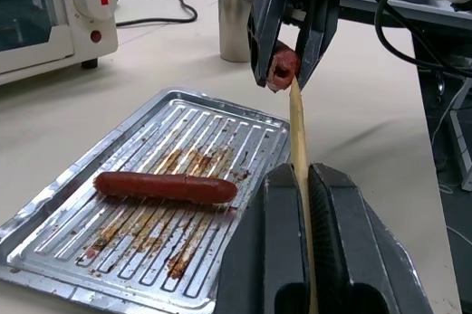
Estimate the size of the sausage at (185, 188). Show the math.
Physical size ≈ 9.5 cm
Opposite edges: (94, 181), (237, 192)
Size in pixels = √((237 - 94)² + (192 - 181)²) = 143 px
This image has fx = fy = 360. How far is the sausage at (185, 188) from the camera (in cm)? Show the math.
Depth = focal length × physical size / size in pixels = 360 × 9.5 / 143 = 23.9 cm
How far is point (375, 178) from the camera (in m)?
0.295
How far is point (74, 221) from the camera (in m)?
0.218
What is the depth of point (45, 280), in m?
0.179
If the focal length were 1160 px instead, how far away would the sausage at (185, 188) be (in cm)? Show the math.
Depth = focal length × physical size / size in pixels = 1160 × 9.5 / 143 = 77.1 cm
